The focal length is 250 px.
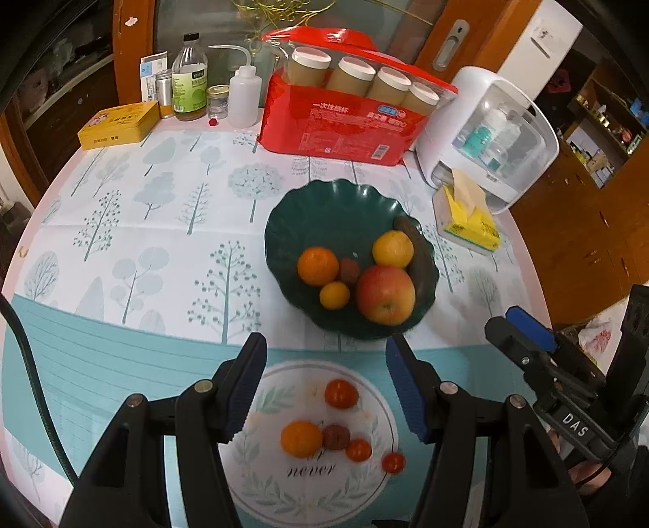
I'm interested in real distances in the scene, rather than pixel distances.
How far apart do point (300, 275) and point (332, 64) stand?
30.4 cm

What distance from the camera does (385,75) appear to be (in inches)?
11.03

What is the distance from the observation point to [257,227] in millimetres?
321

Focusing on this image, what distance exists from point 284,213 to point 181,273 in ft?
0.498

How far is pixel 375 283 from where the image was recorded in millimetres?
261

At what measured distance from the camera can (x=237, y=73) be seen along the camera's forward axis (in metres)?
0.347

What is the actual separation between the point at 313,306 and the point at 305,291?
0.021 meters

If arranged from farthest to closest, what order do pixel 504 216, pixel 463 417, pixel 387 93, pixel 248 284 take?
pixel 504 216, pixel 387 93, pixel 248 284, pixel 463 417

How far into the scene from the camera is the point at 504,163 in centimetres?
38.1

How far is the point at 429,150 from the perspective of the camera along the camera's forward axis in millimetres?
437

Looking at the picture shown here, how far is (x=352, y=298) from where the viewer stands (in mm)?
302

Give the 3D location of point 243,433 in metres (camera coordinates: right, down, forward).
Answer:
(-0.080, 0.161, 0.207)

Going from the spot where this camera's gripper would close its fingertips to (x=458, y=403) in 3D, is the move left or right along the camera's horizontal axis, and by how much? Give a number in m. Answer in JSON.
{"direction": "right", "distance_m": 0.046}

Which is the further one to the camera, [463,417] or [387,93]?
[387,93]

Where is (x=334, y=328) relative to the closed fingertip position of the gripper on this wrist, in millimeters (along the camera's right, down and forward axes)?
(13, 21, 131)

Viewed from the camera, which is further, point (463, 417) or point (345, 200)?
point (345, 200)

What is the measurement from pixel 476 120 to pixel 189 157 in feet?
1.961

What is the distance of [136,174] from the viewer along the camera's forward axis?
12.11 inches

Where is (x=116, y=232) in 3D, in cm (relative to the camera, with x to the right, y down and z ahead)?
(-29.1, -6.0, 25.8)

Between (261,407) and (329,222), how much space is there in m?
0.255

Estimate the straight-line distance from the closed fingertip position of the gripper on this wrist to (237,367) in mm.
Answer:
53

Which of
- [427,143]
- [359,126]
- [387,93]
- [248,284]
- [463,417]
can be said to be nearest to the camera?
[463,417]

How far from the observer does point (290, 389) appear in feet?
0.795

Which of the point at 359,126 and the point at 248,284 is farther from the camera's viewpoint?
the point at 359,126

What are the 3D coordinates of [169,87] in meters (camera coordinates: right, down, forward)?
(-0.314, -0.384, 0.325)

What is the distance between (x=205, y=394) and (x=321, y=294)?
209 mm

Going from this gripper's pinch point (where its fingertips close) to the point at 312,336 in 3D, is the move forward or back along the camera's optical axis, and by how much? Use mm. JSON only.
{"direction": "forward", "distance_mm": 145}
